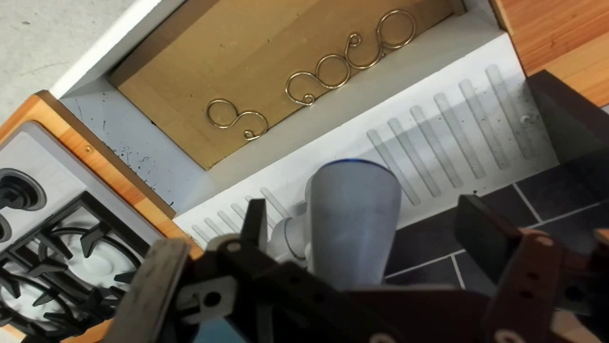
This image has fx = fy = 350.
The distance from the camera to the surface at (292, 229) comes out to 27 centimeters.
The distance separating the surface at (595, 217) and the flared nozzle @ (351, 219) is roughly 15 centimeters.
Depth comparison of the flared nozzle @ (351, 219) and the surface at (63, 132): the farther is the surface at (63, 132).
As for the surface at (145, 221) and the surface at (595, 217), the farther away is the surface at (145, 221).
